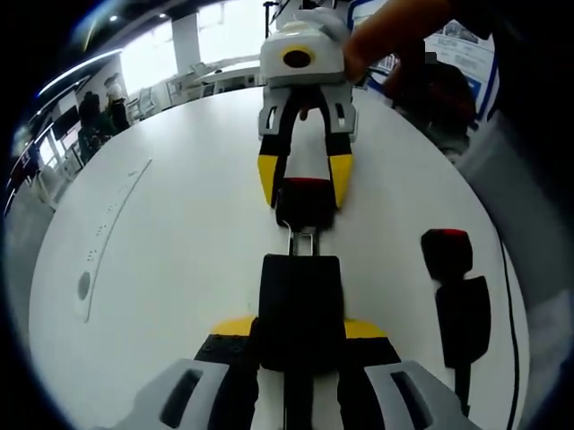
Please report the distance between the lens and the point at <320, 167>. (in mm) That's 221 millimeters.
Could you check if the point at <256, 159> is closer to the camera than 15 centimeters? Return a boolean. false
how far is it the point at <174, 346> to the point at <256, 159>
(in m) It comes to 0.228 meters.
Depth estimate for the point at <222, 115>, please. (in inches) Looks like 13.7 inches.
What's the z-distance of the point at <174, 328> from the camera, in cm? About 11.5 centimeters.
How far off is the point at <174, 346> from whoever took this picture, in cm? The camera is 10.6 centimeters from the point at <174, 346>.
